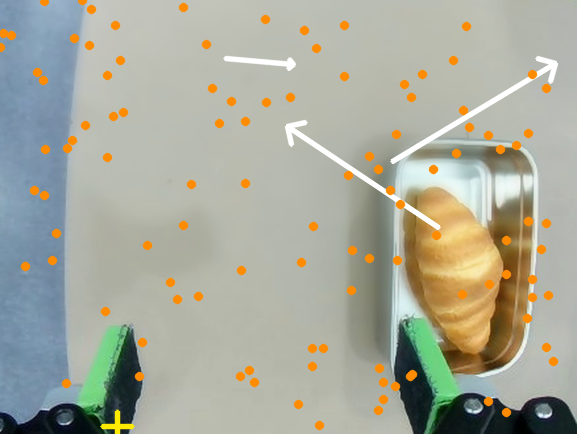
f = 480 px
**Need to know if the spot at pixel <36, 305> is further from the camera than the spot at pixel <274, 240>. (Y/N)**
Y.

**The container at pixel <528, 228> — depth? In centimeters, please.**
36.3

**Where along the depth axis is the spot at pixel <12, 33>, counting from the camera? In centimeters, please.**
104.1

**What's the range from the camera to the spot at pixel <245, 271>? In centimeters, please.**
35.9

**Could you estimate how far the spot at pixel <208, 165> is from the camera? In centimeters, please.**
34.5

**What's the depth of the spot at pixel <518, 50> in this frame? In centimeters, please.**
39.0

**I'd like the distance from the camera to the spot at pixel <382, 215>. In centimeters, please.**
37.7

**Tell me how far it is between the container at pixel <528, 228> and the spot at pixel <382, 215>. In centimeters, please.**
12.5

